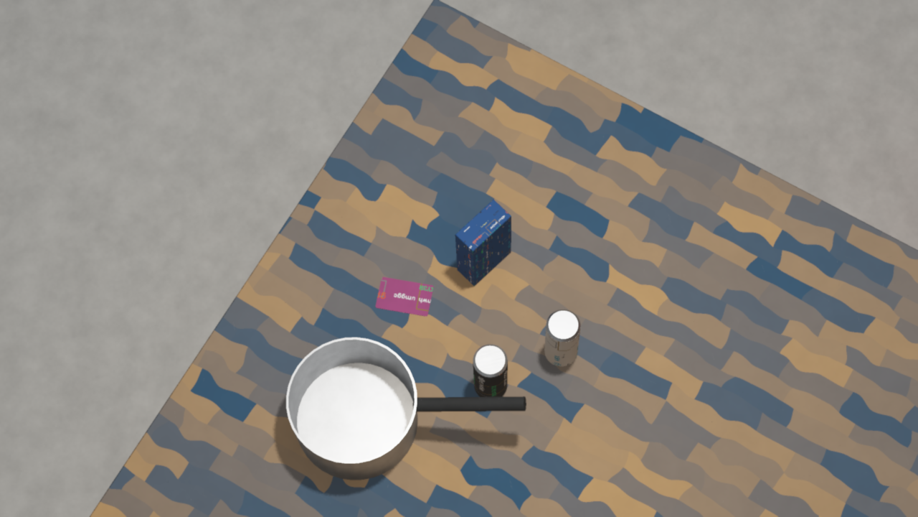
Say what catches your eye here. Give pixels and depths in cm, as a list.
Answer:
- can (561, 337): 307.6 cm
- pot (364, 408): 317.8 cm

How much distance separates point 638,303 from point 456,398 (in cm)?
37.2

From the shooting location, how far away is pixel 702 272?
10.665ft

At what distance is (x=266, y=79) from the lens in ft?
13.867

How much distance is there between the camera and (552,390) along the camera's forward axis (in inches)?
125.44

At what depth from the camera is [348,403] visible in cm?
318.2

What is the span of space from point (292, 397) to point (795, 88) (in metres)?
1.558

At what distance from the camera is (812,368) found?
319.0 centimetres

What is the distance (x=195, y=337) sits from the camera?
158.61 inches

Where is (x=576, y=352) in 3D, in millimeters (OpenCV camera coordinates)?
(187, 149, 3180)

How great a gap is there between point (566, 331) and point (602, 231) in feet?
0.861

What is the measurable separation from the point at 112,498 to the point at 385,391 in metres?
0.458

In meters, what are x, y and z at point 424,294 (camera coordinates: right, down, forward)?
(-0.056, 0.059, 3.246)

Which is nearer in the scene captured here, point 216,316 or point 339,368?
point 339,368

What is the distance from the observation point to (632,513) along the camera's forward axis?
3.114 m

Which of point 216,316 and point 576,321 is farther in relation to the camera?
point 216,316

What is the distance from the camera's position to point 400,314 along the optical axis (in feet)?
10.618
